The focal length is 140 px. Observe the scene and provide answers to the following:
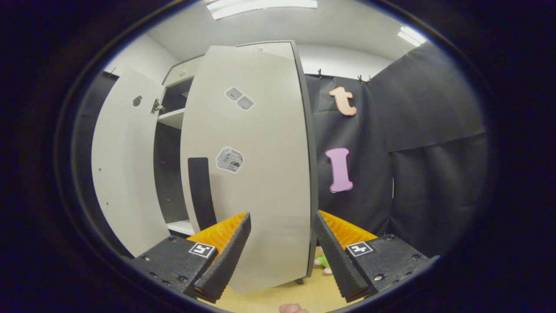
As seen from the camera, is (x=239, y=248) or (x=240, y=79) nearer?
(x=239, y=248)

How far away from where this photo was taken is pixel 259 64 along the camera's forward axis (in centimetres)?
28.1

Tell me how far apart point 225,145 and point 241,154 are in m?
0.039

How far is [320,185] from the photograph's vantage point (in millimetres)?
773

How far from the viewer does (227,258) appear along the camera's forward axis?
0.225 ft

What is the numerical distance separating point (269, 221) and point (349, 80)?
1.285 metres

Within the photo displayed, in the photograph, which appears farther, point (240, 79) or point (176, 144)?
point (176, 144)

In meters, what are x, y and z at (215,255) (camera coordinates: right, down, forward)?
(-0.042, 0.071, 0.063)

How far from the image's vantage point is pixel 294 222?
0.288m

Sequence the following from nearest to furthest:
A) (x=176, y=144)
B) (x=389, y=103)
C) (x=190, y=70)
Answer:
1. (x=190, y=70)
2. (x=176, y=144)
3. (x=389, y=103)

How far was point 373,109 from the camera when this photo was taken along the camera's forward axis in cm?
84.3

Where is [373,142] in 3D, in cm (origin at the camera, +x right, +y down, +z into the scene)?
(67.0, -14.2, 81.5)

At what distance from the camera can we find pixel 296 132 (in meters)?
0.297

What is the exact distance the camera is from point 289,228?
0.285 meters

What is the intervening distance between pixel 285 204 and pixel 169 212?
449 mm

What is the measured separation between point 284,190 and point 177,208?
472 mm

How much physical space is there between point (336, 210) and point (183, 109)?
97.1 cm

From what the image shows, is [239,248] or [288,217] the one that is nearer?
[239,248]

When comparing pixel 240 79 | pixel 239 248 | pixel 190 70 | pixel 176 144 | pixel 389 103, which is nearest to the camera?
pixel 239 248

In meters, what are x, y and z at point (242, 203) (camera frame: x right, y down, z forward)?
(-0.075, 0.101, 0.265)

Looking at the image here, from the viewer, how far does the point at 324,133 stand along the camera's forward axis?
0.808m

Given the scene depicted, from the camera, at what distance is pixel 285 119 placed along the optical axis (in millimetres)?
293

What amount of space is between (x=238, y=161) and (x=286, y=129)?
0.411 feet
